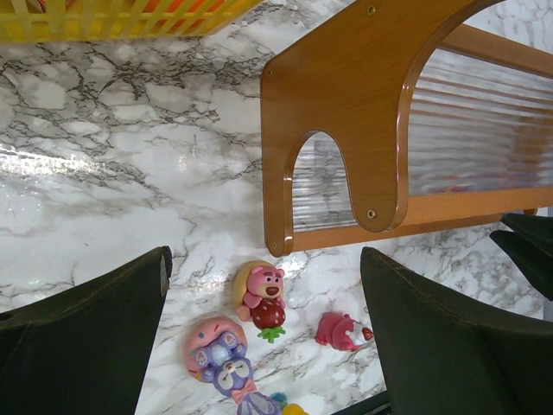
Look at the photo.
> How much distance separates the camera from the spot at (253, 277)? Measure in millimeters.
325
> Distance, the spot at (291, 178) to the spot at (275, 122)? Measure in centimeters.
5.6
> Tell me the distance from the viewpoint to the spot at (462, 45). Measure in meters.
0.244
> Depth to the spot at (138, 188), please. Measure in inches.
11.6
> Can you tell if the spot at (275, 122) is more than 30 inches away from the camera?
No.
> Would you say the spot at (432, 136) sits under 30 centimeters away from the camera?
No.
